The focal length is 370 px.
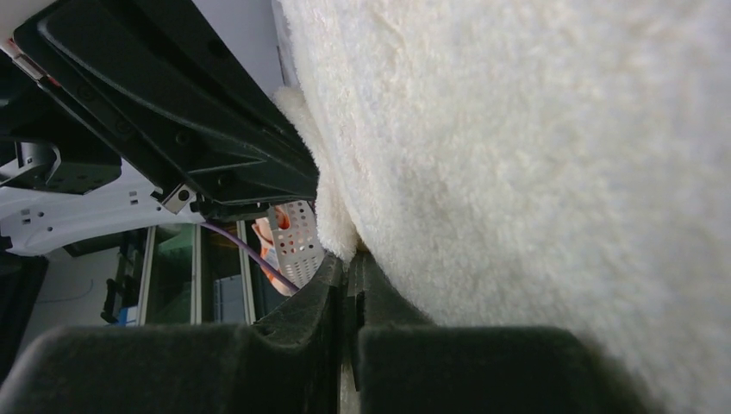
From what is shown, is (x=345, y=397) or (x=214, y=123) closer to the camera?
(x=345, y=397)

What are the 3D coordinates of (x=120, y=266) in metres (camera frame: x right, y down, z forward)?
(-1.705, 0.388, 2.543)

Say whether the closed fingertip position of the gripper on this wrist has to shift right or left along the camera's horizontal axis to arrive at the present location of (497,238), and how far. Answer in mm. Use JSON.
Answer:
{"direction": "right", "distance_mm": 35}

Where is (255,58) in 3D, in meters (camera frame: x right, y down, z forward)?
(-0.203, -0.273, 0.670)

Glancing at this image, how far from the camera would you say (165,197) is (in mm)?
191

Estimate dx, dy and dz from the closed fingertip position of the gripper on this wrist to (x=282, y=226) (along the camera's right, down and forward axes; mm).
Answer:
(-148, 12, 523)

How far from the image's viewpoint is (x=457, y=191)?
91mm

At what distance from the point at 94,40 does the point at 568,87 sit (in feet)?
0.52

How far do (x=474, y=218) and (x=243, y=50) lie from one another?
0.68m

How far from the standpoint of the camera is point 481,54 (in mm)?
77

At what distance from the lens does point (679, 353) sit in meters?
0.05

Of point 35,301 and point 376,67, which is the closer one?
point 376,67

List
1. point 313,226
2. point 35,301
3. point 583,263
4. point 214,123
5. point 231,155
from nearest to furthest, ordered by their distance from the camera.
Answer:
point 583,263 → point 214,123 → point 231,155 → point 313,226 → point 35,301

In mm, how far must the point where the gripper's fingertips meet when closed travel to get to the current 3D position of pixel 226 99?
85

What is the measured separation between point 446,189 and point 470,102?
22 millimetres

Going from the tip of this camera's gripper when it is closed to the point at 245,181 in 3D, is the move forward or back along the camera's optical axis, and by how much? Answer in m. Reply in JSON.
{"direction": "forward", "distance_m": 0.042}

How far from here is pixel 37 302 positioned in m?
2.33

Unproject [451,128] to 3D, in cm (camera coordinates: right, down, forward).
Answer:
(2.0, -1.9, 8.9)

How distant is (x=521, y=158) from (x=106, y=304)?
2.90 metres

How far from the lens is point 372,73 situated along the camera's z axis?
11.3 centimetres

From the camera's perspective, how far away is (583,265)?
6.4cm

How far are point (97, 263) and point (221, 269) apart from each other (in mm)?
816

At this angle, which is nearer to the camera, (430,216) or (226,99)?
(430,216)

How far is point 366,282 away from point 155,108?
0.369 feet

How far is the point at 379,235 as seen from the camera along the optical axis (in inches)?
5.04

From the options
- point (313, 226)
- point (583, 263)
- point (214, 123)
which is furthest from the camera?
point (313, 226)

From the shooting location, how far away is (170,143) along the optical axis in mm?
172
